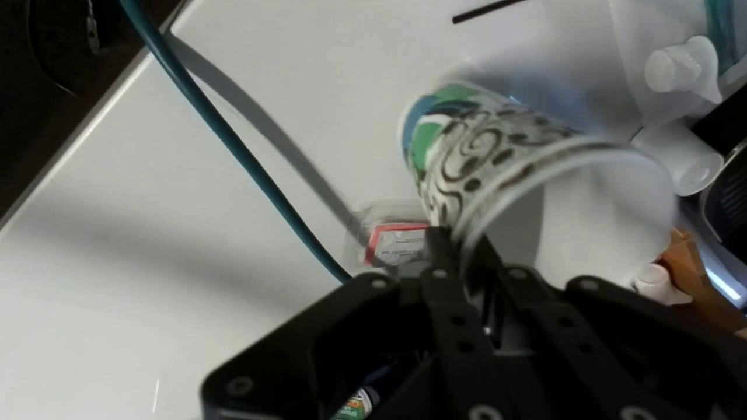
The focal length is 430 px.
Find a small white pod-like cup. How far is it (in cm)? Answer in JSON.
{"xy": [680, 158], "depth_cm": 30.0}
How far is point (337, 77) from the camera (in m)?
0.239
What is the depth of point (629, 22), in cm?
26.3
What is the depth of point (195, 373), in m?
0.385
